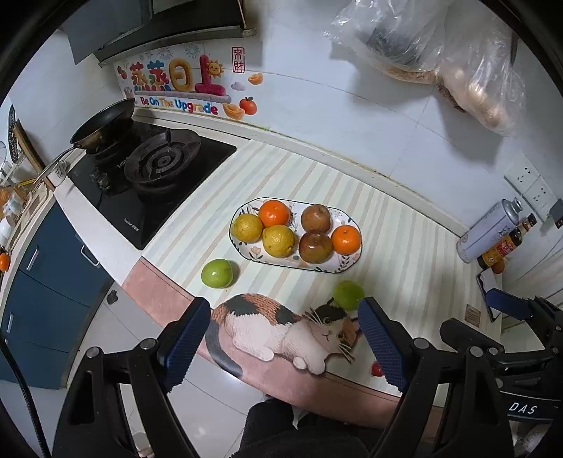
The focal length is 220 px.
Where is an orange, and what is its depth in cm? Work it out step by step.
Location: (346, 240)
Endpoints: (342, 225), (350, 255)
Apparent size = sqrt((350 - 342)^2 + (255 - 225)^2) = 31 px
True size ≈ 6.2 cm
Depth = focal length * true size / apparent size = 220 * 6.2 / 31 = 44.0 cm
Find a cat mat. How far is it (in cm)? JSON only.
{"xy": [281, 326], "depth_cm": 37.6}
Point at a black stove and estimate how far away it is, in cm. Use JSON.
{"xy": [162, 165], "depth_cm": 54.0}
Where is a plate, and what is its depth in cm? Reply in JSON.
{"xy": [346, 264], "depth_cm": 41.9}
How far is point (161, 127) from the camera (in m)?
0.68
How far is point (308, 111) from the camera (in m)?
0.48
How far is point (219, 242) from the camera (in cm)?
45.2
